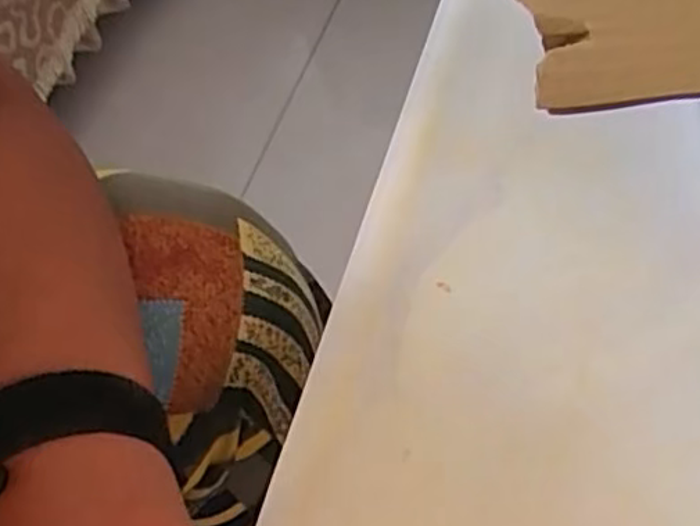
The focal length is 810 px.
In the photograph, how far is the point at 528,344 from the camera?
31.3 centimetres

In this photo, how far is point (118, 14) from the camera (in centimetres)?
119.1

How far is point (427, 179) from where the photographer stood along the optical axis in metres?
0.372

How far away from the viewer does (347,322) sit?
32.2cm

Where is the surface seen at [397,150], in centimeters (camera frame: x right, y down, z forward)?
(2.3, -5.2, 38.1)

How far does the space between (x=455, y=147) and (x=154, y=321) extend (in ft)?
0.536

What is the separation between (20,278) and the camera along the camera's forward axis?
262 millimetres

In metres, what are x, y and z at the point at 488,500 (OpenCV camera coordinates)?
(0.049, 0.082, 0.275)

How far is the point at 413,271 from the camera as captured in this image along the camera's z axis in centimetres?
34.0

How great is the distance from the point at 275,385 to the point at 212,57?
978 millimetres

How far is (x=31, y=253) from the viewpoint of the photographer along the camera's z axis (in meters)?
0.269

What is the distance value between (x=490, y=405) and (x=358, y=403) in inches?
1.94

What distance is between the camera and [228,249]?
0.335 metres

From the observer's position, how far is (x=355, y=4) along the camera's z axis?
48.86 inches

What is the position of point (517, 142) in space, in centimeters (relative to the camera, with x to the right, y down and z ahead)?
(8.1, -5.8, 38.5)

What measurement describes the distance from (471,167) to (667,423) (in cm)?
15.0
